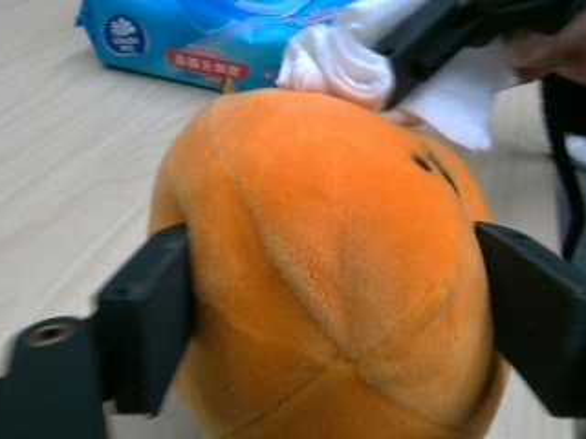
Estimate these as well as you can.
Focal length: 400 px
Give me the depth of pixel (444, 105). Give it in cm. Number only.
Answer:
14.3
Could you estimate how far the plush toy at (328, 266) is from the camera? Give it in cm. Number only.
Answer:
7.3
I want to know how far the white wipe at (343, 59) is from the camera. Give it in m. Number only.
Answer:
0.113
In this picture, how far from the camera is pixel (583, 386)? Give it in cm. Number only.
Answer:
6.7
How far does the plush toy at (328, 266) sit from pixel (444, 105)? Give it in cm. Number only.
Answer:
9.9
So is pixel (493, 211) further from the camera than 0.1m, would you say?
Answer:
yes
